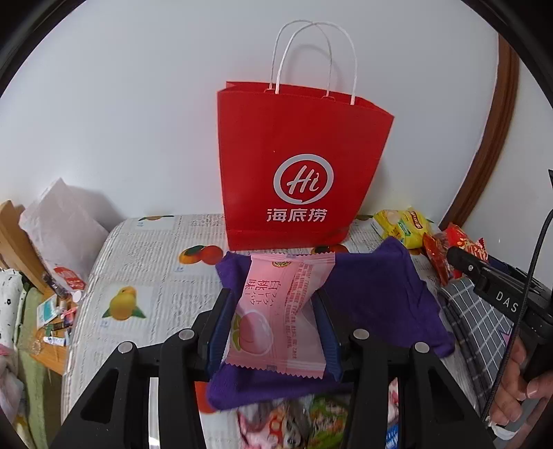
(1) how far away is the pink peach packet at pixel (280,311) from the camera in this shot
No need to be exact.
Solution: 10 centimetres.
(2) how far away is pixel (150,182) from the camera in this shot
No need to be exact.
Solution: 37 centimetres.
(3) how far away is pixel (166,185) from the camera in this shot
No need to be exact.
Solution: 39 centimetres.
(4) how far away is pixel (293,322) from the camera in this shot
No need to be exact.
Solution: 10 centimetres.
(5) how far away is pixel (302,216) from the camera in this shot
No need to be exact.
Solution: 33 centimetres.
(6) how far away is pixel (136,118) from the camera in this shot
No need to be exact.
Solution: 27 centimetres.
